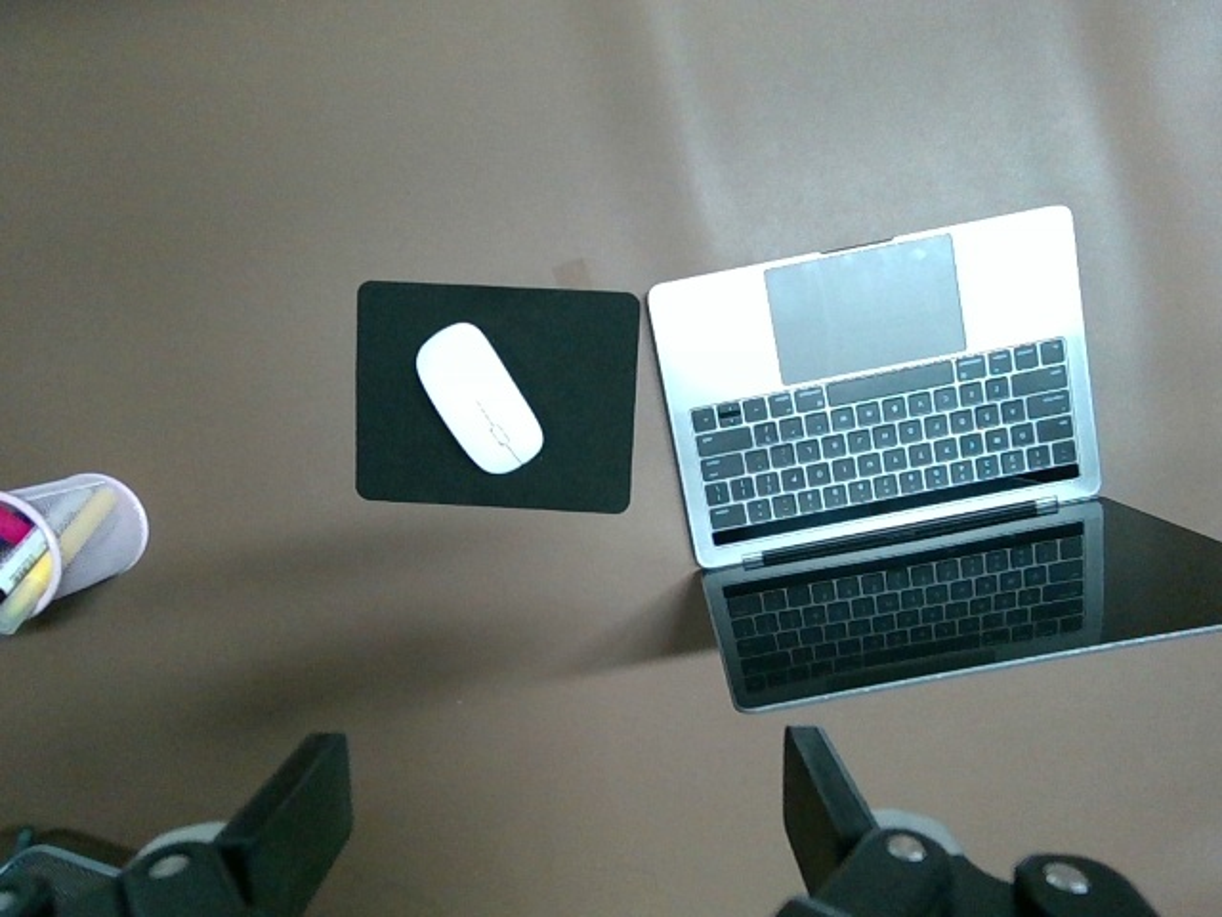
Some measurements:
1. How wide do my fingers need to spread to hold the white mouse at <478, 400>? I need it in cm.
5.5 centimetres wide.
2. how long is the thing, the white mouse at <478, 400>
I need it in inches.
Around 4.4 inches, longest side.
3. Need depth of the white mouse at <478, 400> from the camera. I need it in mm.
I'd say 524 millimetres.
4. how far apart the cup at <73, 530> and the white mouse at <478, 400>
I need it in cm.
I get 28.4 centimetres.
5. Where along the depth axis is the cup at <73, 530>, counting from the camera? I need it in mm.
Its depth is about 494 millimetres.
